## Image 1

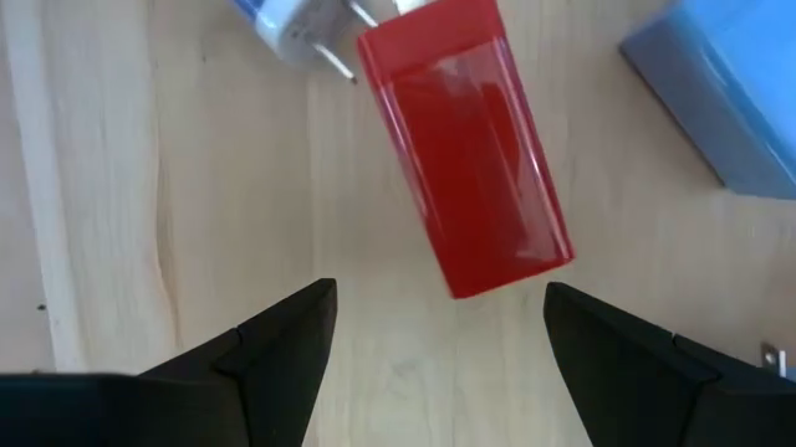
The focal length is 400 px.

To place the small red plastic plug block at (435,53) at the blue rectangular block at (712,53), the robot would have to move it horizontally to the right in the image.
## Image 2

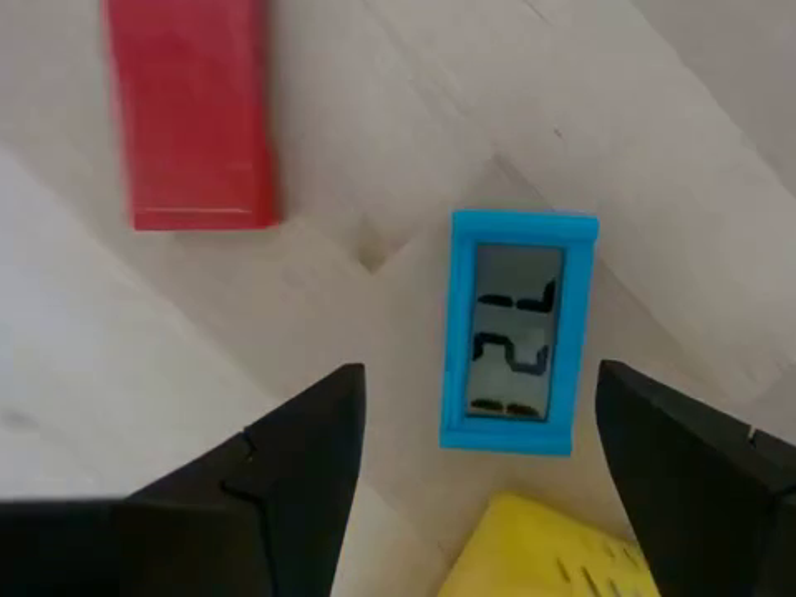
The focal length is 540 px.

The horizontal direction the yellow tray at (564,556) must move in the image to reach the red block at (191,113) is left.
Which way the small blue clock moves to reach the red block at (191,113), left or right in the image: left.
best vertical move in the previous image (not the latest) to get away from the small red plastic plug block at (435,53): down
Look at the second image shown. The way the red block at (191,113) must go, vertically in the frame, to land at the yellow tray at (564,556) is down.
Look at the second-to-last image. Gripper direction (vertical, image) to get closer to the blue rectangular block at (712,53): up.
